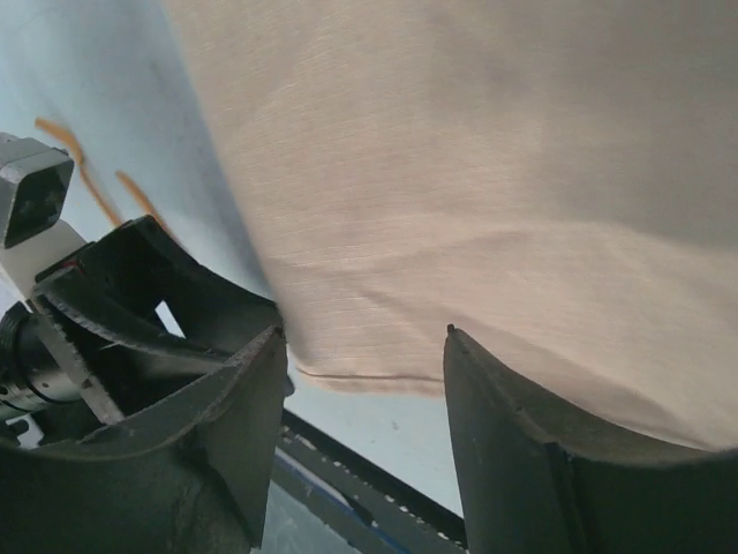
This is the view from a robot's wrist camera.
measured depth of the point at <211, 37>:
0.228 metres
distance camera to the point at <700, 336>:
0.147 metres
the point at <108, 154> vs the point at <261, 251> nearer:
the point at <261, 251>
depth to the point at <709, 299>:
0.140 metres
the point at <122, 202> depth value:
0.430 metres
